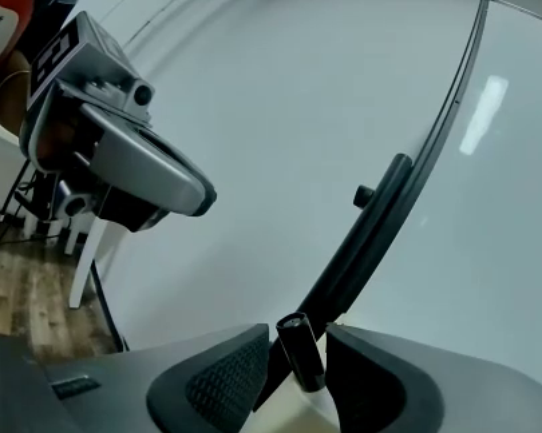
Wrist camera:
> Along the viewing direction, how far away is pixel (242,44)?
108.0 cm
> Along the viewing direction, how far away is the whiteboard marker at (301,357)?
9.2 cm
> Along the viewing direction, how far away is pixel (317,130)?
61.9 cm
